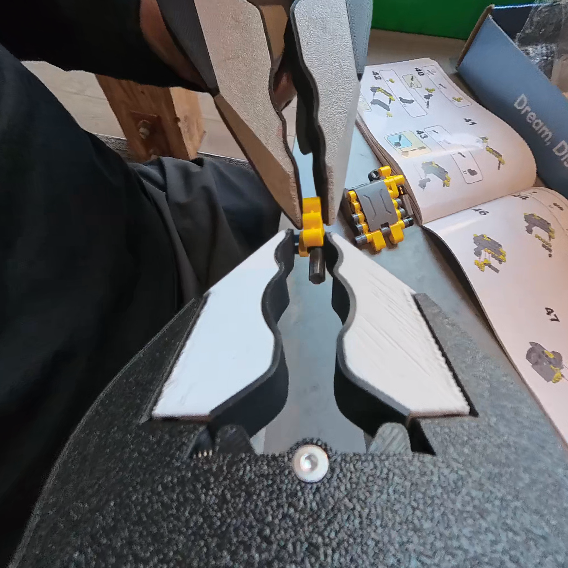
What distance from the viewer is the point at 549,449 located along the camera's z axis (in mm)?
55

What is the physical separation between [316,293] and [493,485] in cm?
16.0

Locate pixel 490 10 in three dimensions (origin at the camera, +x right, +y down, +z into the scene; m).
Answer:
(0.194, -0.257, 0.254)

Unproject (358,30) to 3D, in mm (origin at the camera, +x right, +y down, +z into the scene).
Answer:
(34, -113, 127)

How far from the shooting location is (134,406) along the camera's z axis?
0.227ft

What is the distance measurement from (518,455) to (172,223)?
0.304 meters

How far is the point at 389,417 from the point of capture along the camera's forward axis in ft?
0.215

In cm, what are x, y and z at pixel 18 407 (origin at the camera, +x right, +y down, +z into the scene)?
(-12.0, 5.5, 15.8)

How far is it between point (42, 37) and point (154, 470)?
13.76 inches

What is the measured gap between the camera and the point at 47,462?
7.16 inches

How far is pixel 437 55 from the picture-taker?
31.7 centimetres

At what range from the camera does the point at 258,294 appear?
0.319ft

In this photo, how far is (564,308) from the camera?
8.32 inches

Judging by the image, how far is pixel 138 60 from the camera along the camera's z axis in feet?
0.788

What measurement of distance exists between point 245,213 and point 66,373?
0.213 metres

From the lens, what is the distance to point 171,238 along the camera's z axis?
0.295 meters

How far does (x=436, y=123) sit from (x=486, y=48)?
94 mm
